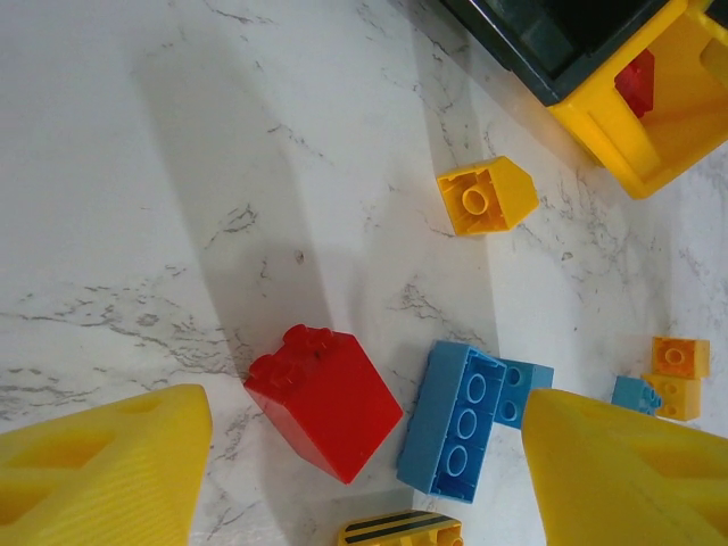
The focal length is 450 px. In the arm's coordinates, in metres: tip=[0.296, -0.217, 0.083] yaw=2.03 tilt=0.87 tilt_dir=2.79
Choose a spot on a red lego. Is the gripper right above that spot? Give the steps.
Red lego: at (320, 389)
Where the gripper would land: (228, 363)
Offset right in the picture ~ 0.016 m
Offset up in the picture ~ -0.006 m
Picture right, in the arm's axes = (cos(yaw), sin(yaw)) = (cos(2.03), sin(2.03)) = (-0.443, 0.896)
Picture up, in the arm's axes = (-sin(yaw), cos(yaw)) = (-0.896, -0.443)
Move = offset right * picture right + offset up * picture up = 0.016 * (-0.443, 0.896) + (-0.006) * (-0.896, -0.443) = (-0.002, 0.017) m
Target = tip + move = (0.296, -0.217) + (-0.002, 0.017) = (0.294, -0.200) m
Distance to move = sqrt((-0.002)**2 + 0.017**2) = 0.017 m
Lined up (within 0.02 m)? 0.017 < 0.02, so yes
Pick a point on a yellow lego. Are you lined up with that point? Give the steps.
Yellow lego: at (489, 196)
Where the gripper would land: (228, 363)
Offset right in the picture ~ 0.109 m
Offset up in the picture ~ 0.067 m
Picture right, in the arm's axes = (cos(yaw), sin(yaw)) = (cos(2.03), sin(2.03)) = (-0.443, 0.896)
Picture up, in the arm's axes = (-sin(yaw), cos(yaw)) = (-0.896, -0.443)
Move = offset right * picture right + offset up * picture up = 0.109 * (-0.443, 0.896) + 0.067 * (-0.896, -0.443) = (-0.108, 0.068) m
Target = tip + move = (0.296, -0.217) + (-0.108, 0.068) = (0.188, -0.149) m
Distance to move = sqrt((-0.108)**2 + 0.068**2) = 0.128 m
Lined up (within 0.02 m)? 0.128 >= 0.02, so no
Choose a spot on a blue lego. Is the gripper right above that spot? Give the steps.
Blue lego: at (633, 393)
Where the gripper would land: (228, 363)
Offset right in the picture ~ 0.303 m
Offset up in the picture ~ -0.051 m
Picture right, in the arm's axes = (cos(yaw), sin(yaw)) = (cos(2.03), sin(2.03)) = (-0.443, 0.896)
Picture up, in the arm's axes = (-sin(yaw), cos(yaw)) = (-0.896, -0.443)
Move = offset right * picture right + offset up * picture up = 0.303 * (-0.443, 0.896) + (-0.051) * (-0.896, -0.443) = (-0.089, 0.294) m
Target = tip + move = (0.296, -0.217) + (-0.089, 0.294) = (0.207, 0.077) m
Distance to move = sqrt((-0.089)**2 + 0.294**2) = 0.307 m
Lined up (within 0.02 m)? 0.307 >= 0.02, so no
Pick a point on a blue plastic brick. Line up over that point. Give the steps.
Blue plastic brick: at (451, 423)
Where the gripper would land: (228, 363)
Offset right in the picture ~ 0.092 m
Offset up in the picture ~ -0.033 m
Picture right, in the arm's axes = (cos(yaw), sin(yaw)) = (cos(2.03), sin(2.03)) = (-0.443, 0.896)
Picture up, in the arm's axes = (-sin(yaw), cos(yaw)) = (-0.896, -0.443)
Move = offset right * picture right + offset up * picture up = 0.092 * (-0.443, 0.896) + (-0.033) * (-0.896, -0.443) = (-0.011, 0.097) m
Target = tip + move = (0.296, -0.217) + (-0.011, 0.097) = (0.285, -0.120) m
Distance to move = sqrt((-0.011)**2 + 0.097**2) = 0.098 m
Already lined up (within 0.02 m)? 0.098 >= 0.02, so no
